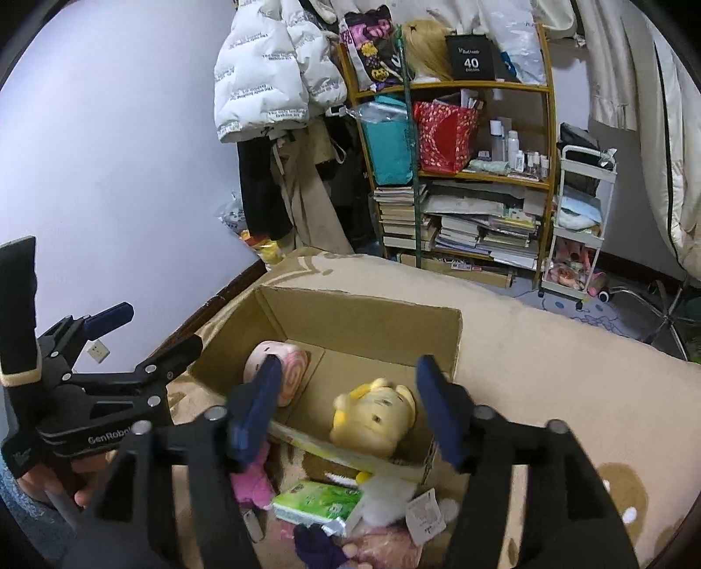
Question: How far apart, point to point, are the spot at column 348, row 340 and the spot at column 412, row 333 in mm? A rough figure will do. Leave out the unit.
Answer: 89

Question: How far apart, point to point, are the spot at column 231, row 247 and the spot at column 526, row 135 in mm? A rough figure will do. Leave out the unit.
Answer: 1405

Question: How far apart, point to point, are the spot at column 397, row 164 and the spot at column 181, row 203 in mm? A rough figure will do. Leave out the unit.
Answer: 908

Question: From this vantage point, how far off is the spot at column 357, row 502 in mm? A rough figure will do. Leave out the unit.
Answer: 188

